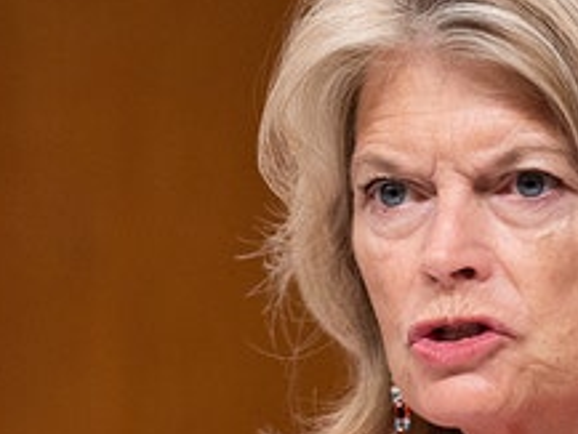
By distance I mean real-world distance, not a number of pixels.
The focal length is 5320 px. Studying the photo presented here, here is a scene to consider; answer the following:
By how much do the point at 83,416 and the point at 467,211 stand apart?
4114 millimetres

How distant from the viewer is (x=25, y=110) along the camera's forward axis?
28.5 feet

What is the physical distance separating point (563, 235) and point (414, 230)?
17 centimetres

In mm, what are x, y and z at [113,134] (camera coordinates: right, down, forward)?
(-286, -134, 8645)

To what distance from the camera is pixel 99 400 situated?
8682 millimetres

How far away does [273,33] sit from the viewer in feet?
27.8

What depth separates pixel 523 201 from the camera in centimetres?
462

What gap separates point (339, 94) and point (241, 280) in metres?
3.56

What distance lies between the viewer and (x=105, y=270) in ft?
28.5

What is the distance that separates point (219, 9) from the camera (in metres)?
8.56

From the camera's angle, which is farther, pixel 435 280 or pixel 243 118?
pixel 243 118

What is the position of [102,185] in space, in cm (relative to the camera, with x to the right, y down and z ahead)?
(-30, -5, 867)

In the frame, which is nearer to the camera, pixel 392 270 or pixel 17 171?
pixel 392 270

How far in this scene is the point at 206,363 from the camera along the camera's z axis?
339 inches

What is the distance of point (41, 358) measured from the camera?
871cm

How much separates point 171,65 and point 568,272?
13.3 ft

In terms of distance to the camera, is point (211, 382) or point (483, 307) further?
point (211, 382)

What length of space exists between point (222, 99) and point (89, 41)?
25 centimetres

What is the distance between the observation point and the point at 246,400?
8.59 meters

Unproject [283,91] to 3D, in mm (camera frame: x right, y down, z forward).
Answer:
(-5, -120, 5107)

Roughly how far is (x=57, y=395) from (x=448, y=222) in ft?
13.6
